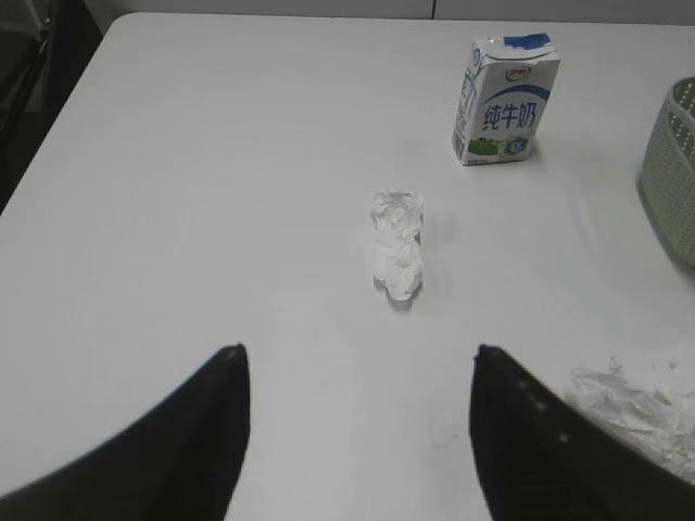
The approach-axis offset between the TCP and the basket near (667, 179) is 308 millimetres.
The lateral correction needed for the basket is to the right.
